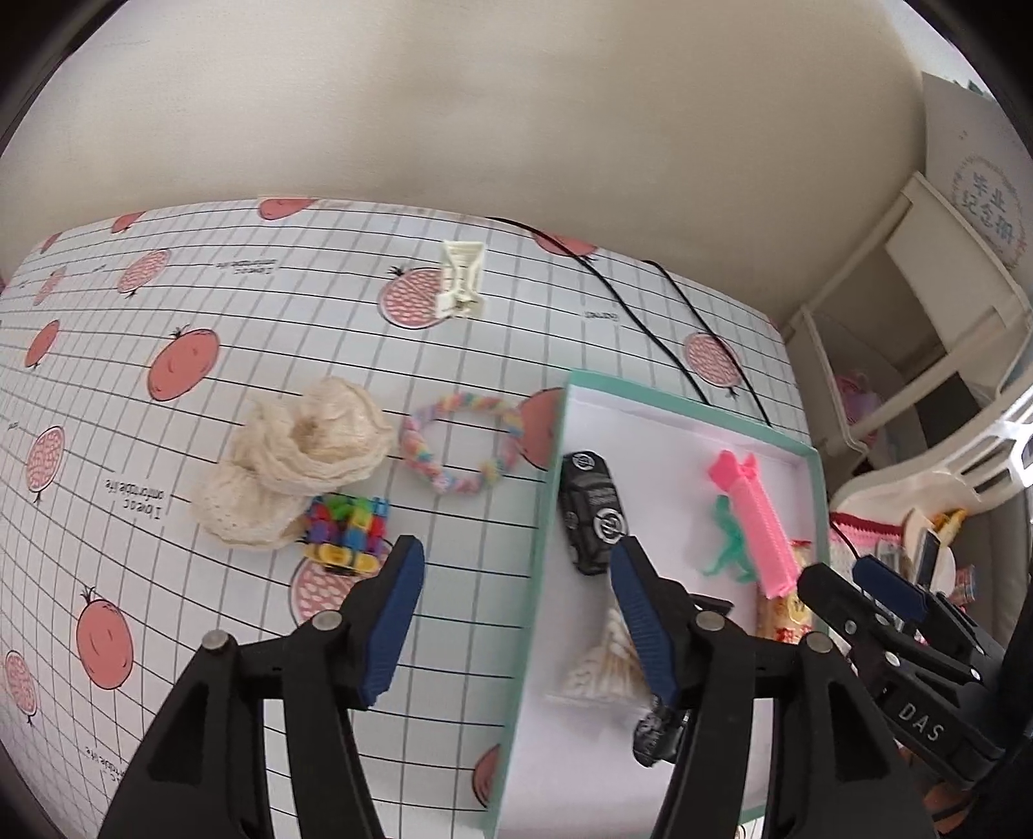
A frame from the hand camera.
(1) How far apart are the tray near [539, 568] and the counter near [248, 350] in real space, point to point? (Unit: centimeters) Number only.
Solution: 24.7
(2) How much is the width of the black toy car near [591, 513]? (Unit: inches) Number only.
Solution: 1.4
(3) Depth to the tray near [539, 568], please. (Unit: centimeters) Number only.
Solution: 19.5
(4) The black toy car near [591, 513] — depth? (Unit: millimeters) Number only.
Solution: 205
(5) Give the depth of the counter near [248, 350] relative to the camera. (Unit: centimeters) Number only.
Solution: 23.3
